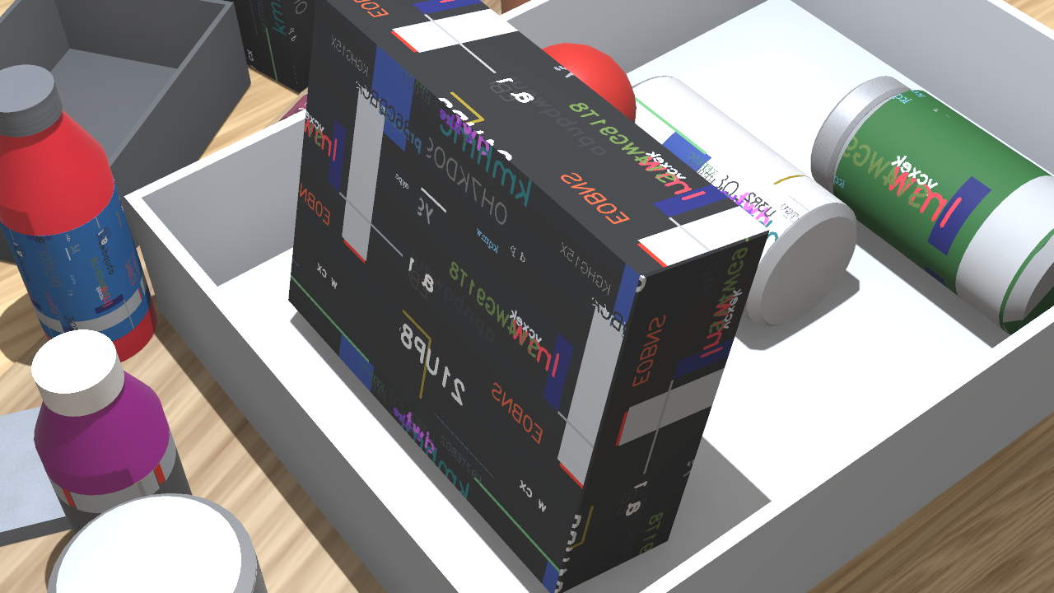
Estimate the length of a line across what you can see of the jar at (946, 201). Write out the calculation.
True span ≈ 6.5 cm
Endpoints: (905, 256), (994, 139)
Apparent span = √((994 - 905)² + (256 - 139)²) = 147 px
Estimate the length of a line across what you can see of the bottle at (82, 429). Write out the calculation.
True span ≈ 4.7 cm
Endpoints: (35, 445), (161, 403)
Apparent span = √((161 - 35)² + (445 - 403)²) = 133 px
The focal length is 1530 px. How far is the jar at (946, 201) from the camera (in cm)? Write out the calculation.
Depth = focal length · true span / apparent span = 1530 · 6.5 / 147 = 67.7 cm
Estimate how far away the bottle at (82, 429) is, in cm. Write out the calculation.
Depth = focal length · true span / apparent span = 1530 · 4.7 / 133 = 54.1 cm
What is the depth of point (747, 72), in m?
0.825
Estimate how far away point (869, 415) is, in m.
0.663
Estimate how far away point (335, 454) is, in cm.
57.7
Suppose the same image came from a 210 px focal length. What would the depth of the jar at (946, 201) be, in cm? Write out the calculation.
Depth = focal length · true span / apparent span = 210 · 6.5 / 147 = 9.3 cm
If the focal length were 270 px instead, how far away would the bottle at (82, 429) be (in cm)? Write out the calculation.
Depth = focal length · true span / apparent span = 270 · 4.7 / 133 = 9.5 cm
